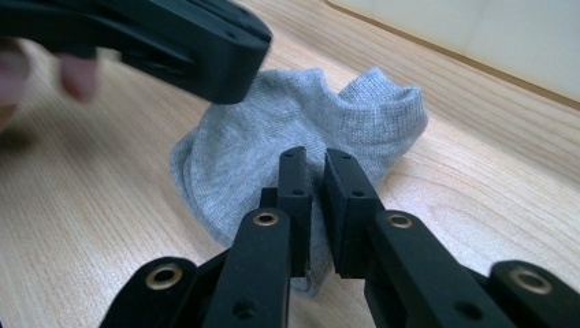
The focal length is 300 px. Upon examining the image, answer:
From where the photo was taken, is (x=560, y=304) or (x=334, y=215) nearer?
(x=560, y=304)

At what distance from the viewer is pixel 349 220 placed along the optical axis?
7.2 centimetres

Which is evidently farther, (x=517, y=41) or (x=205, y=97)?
(x=517, y=41)

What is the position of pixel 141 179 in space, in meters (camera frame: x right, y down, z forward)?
(-0.067, 0.007, 0.134)

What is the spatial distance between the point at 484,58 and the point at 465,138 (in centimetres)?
4.8

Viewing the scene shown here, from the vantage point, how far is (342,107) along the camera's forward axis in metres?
0.092

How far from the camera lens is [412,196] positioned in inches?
4.61

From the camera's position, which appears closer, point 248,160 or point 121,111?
point 248,160

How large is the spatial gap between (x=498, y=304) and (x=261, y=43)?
3.21 inches

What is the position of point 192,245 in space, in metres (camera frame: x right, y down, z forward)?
(-0.037, 0.031, 0.114)

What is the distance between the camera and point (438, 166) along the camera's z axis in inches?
4.86

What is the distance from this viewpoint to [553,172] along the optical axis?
0.384ft

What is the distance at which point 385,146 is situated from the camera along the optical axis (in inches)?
3.73

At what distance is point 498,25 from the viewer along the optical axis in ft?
0.430

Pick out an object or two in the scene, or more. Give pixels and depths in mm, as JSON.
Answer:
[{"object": "sock", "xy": [301, 116], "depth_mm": 103}]

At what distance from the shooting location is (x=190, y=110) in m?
0.156

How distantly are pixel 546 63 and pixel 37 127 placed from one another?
250 mm

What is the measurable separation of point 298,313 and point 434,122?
10.2 centimetres
